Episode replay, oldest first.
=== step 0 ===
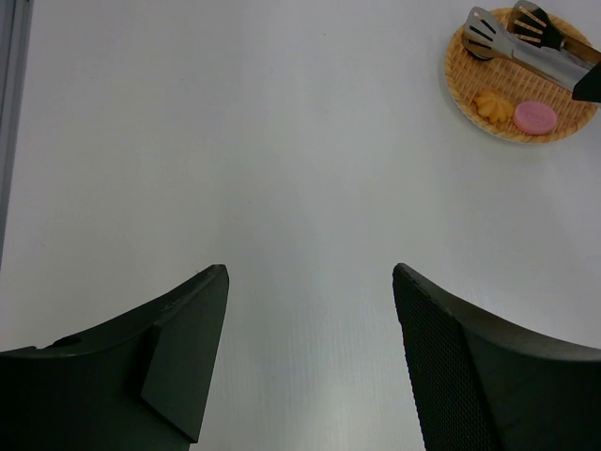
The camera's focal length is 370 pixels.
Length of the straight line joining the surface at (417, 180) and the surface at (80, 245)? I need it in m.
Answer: Just about 0.371 m.
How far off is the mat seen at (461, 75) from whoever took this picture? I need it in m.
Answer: About 0.419 m.
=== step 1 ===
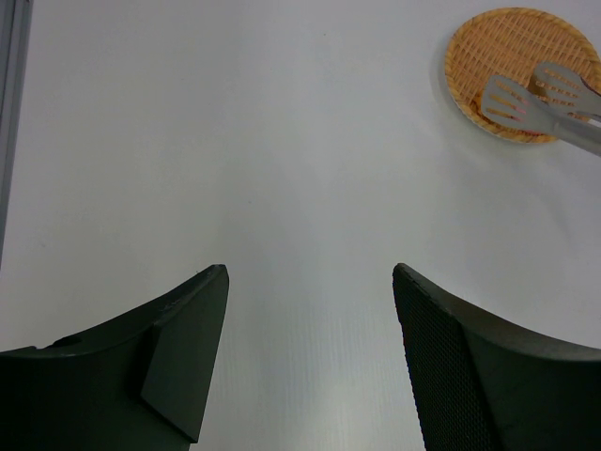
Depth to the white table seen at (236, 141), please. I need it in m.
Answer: Roughly 0.416 m.
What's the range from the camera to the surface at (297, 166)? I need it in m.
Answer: Roughly 0.408 m.
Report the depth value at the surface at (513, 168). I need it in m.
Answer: Somewhere near 0.405 m.
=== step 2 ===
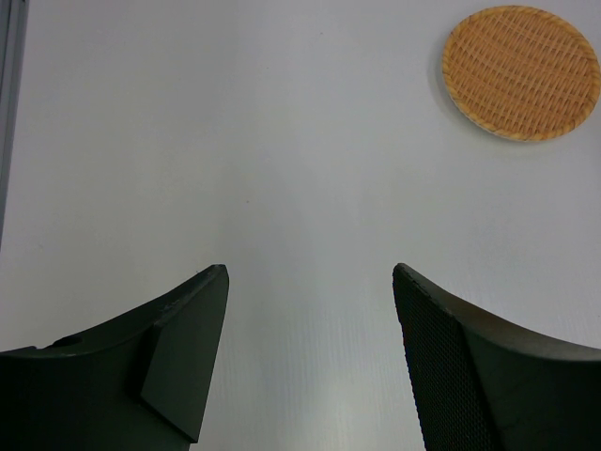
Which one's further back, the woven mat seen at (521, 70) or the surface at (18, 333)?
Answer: Farther: the woven mat seen at (521, 70)
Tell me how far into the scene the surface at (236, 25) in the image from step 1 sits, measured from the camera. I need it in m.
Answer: Approximately 0.455 m.
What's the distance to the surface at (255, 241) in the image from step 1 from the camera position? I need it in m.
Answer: Roughly 0.387 m.
